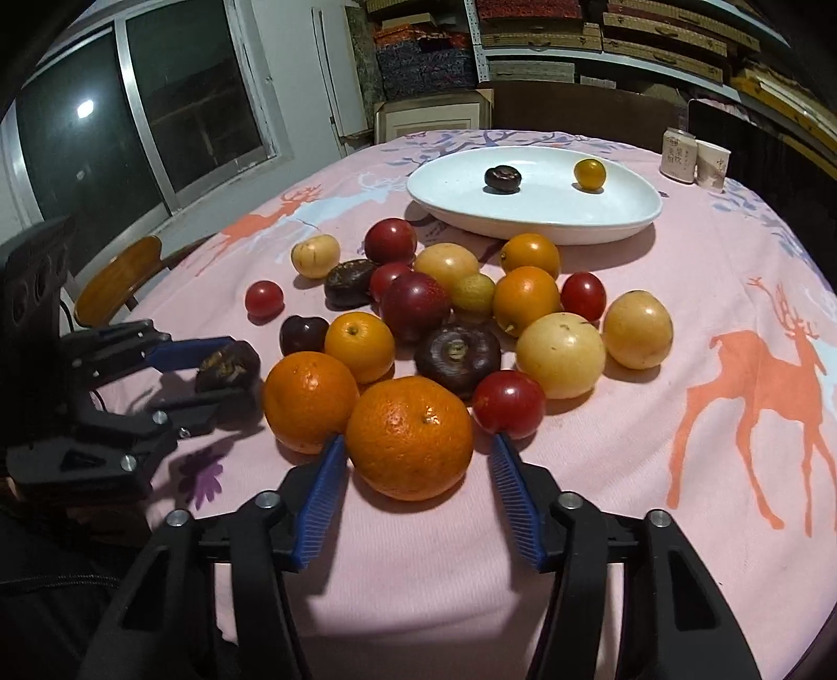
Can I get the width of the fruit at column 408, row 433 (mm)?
45 mm.

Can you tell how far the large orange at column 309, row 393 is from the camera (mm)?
119 mm.

